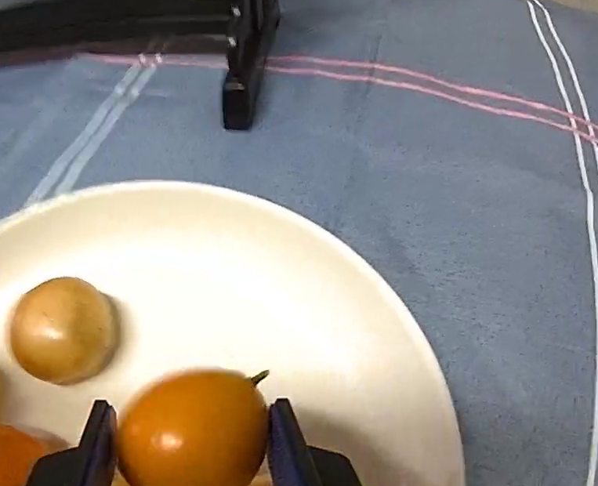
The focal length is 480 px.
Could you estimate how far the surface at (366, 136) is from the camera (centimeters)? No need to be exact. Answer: 27
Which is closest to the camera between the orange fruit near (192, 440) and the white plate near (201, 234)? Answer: orange fruit
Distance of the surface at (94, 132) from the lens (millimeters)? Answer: 289
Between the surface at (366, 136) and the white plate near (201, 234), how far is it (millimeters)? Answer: 117
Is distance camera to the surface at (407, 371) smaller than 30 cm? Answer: yes
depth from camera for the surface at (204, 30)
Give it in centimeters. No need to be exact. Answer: 31
